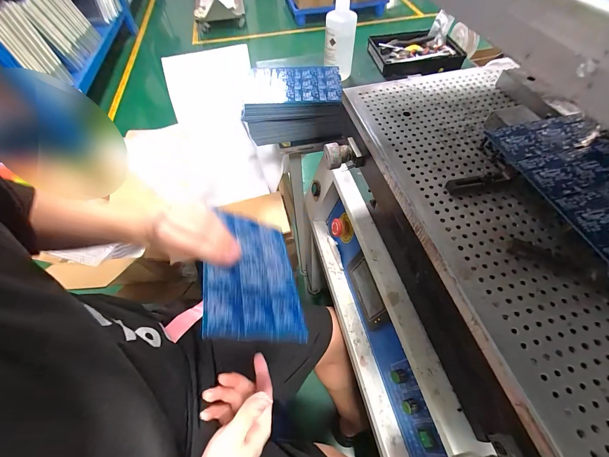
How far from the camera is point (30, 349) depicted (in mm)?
196

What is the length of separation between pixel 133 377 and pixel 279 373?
0.323m

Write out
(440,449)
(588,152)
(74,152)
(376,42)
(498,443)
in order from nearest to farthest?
1. (498,443)
2. (588,152)
3. (440,449)
4. (376,42)
5. (74,152)

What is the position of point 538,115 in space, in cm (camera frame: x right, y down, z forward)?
(26.1, -12.6, 29.6)

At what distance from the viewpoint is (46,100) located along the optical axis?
4.793 feet

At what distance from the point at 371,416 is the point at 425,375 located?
0.540 feet

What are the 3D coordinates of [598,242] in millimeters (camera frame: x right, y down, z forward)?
(227, 10, 206)

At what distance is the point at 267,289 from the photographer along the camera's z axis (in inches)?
13.98

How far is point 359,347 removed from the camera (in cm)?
49.7

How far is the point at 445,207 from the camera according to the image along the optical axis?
0.836 feet

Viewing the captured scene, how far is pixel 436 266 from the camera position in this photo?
0.230 metres

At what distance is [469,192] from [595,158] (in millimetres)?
125

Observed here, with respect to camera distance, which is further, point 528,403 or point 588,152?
point 588,152

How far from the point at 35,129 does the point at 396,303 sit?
6.479 ft

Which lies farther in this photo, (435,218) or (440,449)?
(440,449)

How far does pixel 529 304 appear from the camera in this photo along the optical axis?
20.1 cm

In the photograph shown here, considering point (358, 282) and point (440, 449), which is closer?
point (440, 449)

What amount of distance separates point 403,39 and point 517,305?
0.915 meters

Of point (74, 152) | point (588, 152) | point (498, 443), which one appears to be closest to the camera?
point (498, 443)

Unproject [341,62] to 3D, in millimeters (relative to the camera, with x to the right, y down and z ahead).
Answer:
(97, -435, 694)

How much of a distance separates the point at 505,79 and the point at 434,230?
10.68 inches

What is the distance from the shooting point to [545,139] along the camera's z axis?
27.1cm

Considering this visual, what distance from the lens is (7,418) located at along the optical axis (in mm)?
179
